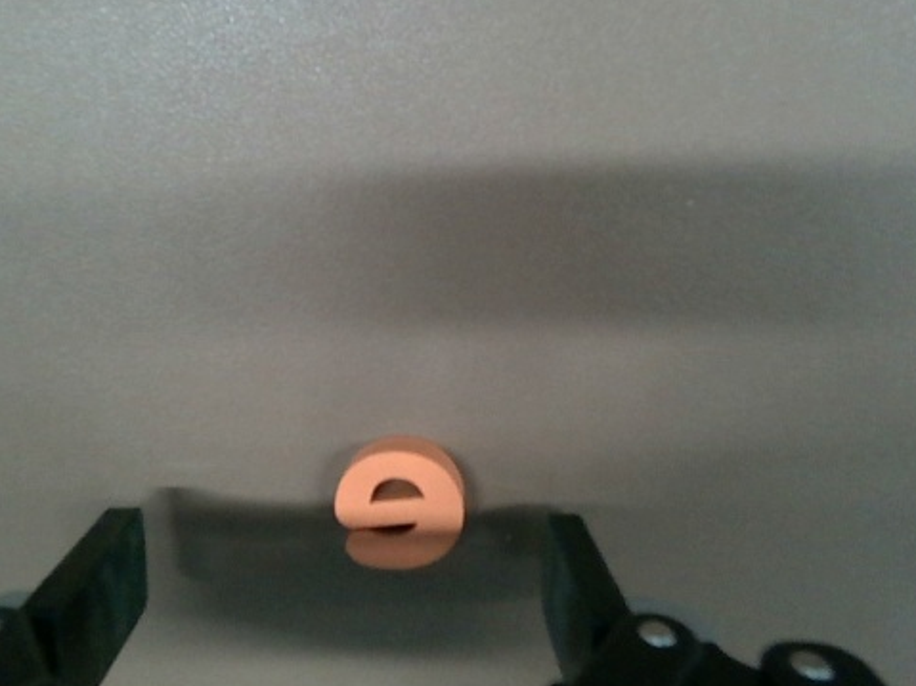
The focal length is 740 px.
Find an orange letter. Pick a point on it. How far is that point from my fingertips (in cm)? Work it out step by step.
Where the fingertips would meet: at (350, 536), depth ≈ 16.4 cm
Orange letter: at (400, 501), depth ≈ 14.5 cm
Forward = object depth - fingertip depth = 14.5 - 16.4 = -1.9 cm
Right of the fingertips ≈ 1.1 cm
Down from the fingertips ≈ -1.4 cm
Total distance = √(forward² + right² + down²) = √((-1.9)² + 1.1² + (-1.4)²) = 2.6 cm
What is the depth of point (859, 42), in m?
0.129
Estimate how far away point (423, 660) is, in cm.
16.0
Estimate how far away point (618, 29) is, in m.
0.133
